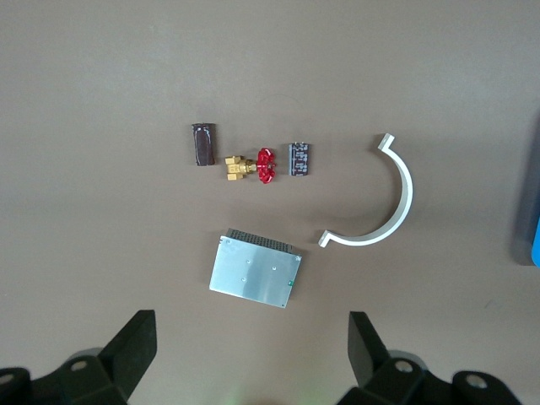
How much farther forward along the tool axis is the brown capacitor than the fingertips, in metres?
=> 0.326 m
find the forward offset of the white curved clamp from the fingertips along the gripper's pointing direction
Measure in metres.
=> 0.347 m
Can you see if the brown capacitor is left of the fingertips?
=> yes
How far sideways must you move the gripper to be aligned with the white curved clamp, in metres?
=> right 0.188 m
